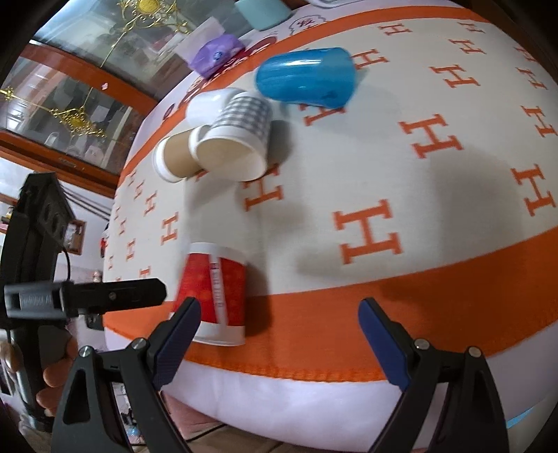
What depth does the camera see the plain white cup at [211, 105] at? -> Approx. 229 millimeters
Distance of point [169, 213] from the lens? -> Approx. 307 millimeters
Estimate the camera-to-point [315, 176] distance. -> Approx. 186 millimeters
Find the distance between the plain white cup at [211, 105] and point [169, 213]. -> Approx. 178 millimeters
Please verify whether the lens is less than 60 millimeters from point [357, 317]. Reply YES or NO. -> NO
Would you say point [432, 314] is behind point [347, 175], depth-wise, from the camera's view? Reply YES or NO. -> NO
